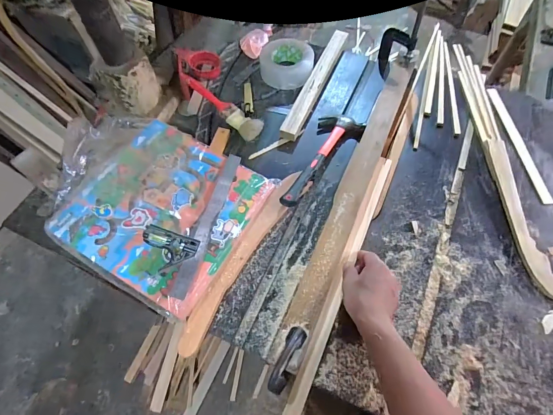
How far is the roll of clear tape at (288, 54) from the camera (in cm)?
81.5
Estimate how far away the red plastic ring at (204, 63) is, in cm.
81.6
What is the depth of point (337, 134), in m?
0.664
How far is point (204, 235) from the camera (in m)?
0.602
